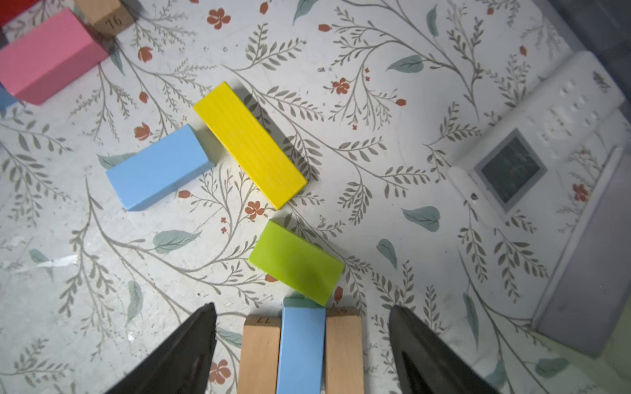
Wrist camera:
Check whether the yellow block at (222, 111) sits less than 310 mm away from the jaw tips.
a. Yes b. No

a

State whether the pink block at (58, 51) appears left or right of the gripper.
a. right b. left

b

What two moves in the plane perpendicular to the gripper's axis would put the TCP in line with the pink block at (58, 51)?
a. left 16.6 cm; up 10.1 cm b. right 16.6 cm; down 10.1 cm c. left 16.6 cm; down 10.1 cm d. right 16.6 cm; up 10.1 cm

a

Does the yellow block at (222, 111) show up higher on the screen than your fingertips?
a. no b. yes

b

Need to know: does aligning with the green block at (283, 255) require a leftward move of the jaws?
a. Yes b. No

a

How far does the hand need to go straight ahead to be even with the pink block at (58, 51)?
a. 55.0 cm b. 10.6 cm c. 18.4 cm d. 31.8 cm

b

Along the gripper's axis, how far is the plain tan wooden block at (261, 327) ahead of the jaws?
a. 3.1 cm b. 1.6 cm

a

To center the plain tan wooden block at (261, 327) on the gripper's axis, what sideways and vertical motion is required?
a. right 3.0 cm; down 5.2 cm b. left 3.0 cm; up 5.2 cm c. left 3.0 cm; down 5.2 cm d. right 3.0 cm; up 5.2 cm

c

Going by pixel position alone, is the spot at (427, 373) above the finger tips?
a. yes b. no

b

